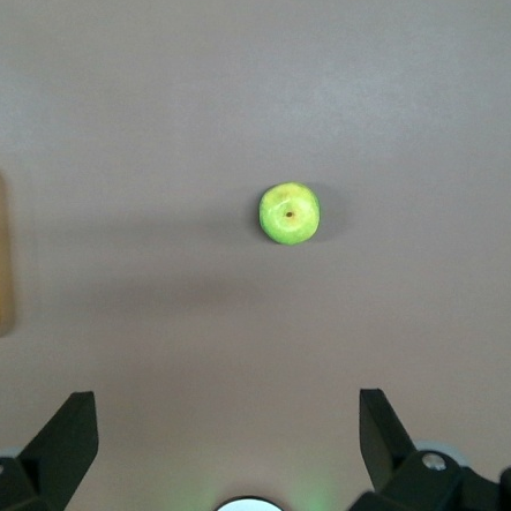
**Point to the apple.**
column 290, row 215

